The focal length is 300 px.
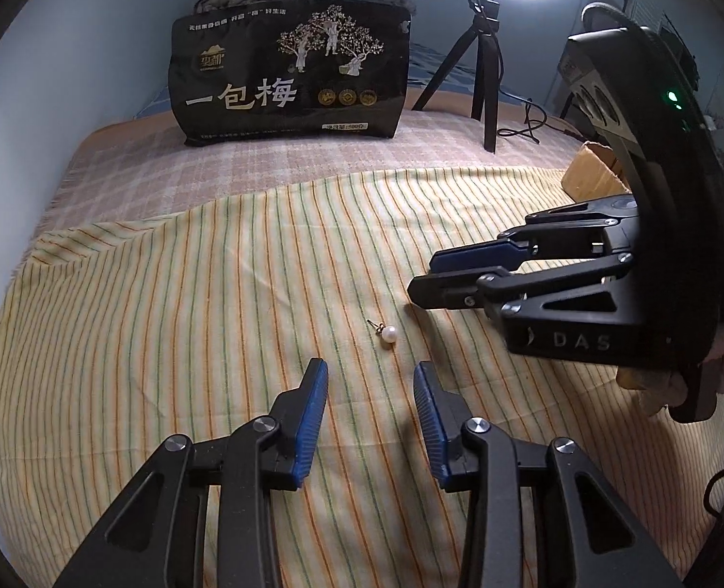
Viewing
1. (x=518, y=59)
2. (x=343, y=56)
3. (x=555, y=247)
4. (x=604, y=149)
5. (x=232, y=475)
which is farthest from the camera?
(x=518, y=59)

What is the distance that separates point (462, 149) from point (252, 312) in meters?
0.277

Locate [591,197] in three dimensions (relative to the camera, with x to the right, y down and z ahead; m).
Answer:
(0.241, -0.102, 0.235)

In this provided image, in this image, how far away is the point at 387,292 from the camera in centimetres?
16.7

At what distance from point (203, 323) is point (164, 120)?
1.139ft

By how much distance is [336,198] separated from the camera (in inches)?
8.24

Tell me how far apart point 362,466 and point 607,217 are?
0.173 meters

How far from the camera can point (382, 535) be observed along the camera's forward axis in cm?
9.4

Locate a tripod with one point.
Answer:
(483,83)

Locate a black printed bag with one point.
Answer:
(289, 83)

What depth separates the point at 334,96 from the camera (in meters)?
0.239

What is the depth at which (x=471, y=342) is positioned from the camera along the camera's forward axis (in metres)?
0.154

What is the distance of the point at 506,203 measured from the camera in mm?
233

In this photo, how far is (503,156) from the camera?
30.6cm

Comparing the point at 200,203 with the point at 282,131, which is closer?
the point at 200,203

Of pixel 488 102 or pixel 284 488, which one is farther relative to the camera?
pixel 488 102

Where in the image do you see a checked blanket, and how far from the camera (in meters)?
(221, 166), 0.225 meters

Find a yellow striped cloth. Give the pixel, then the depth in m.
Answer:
(172, 301), 0.144 m

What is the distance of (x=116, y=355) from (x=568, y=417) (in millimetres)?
253

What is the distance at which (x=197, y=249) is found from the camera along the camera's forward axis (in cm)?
16.6

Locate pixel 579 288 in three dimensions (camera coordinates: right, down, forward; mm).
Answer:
(77, -2, 87)

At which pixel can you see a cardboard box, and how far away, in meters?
[595,175], 0.219 meters
